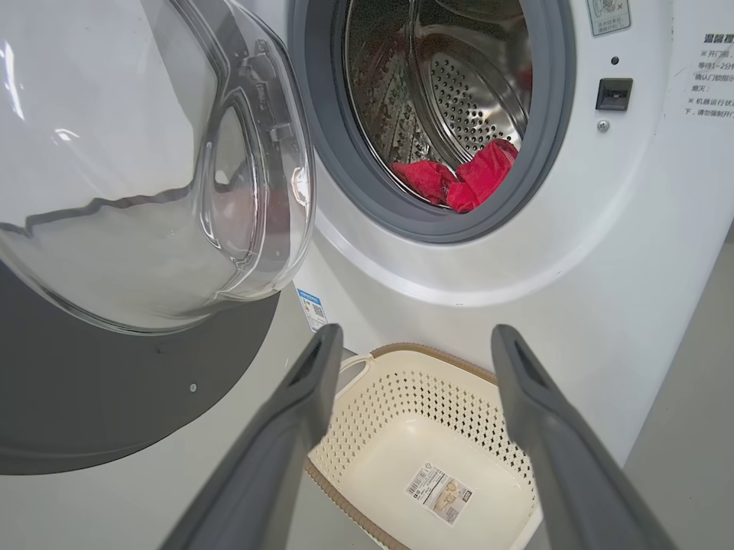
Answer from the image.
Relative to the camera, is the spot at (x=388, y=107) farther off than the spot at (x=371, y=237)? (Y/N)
Y
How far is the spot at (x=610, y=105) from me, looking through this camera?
265 mm
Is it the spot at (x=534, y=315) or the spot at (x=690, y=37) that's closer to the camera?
the spot at (x=690, y=37)
